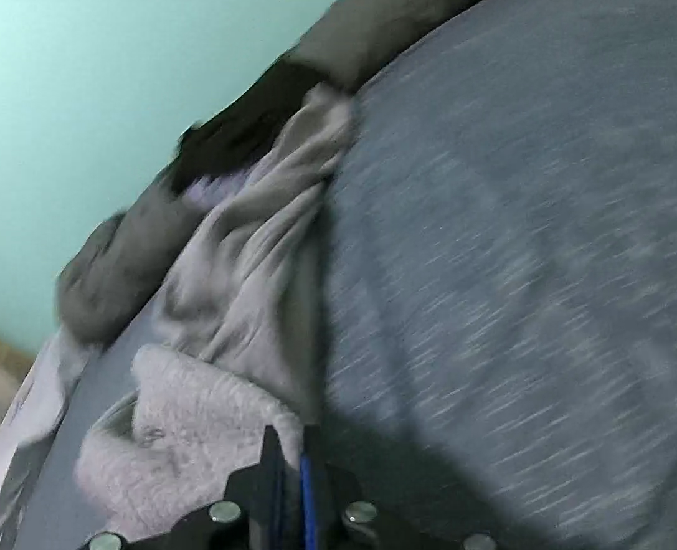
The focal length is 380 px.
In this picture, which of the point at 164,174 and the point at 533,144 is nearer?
the point at 533,144

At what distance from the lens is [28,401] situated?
1000mm

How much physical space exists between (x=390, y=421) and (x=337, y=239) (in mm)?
198

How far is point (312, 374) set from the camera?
0.223 m

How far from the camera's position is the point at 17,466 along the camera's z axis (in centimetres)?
67.5

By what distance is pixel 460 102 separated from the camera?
1.157 ft

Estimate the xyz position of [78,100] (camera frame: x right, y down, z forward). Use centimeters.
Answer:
(-77.7, -59.7, 91.3)

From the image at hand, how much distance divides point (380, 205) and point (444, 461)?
0.760 ft

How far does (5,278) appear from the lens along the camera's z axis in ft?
4.028

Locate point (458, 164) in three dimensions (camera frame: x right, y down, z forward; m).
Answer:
(0.094, -0.088, 0.281)

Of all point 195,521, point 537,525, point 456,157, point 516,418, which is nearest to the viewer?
point 195,521

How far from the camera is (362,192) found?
373 millimetres

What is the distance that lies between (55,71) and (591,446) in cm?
141.3

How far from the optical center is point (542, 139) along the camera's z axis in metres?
0.226

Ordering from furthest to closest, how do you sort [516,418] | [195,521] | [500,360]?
[500,360], [516,418], [195,521]

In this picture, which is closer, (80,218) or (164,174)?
(164,174)

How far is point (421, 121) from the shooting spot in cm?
38.7

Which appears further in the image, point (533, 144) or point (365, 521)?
point (533, 144)

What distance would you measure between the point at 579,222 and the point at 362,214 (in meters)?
0.202

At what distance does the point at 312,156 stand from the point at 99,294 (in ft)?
2.271

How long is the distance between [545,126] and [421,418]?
0.217 metres

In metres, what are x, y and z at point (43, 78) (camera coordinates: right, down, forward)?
(-0.898, -0.702, 0.844)

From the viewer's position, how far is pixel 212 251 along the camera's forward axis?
36.4cm
